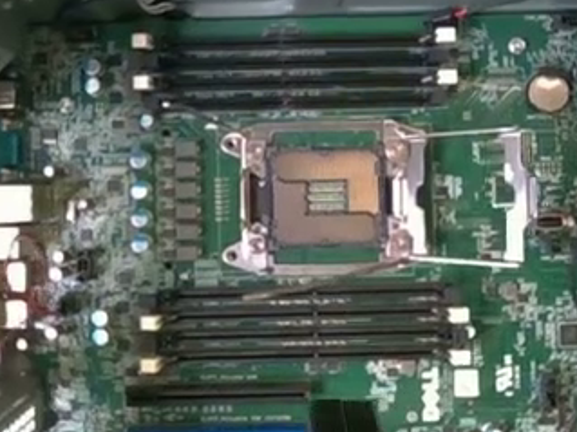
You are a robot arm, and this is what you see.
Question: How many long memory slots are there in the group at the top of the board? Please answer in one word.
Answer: Four

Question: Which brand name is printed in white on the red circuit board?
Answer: The circuit board is green rather than red, and the name printed on it is DELL.

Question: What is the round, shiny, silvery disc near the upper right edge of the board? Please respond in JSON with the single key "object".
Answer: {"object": "coin cell battery"}

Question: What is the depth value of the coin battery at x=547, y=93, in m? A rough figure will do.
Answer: 0.35 m.

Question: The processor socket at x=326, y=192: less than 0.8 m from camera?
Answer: Yes.

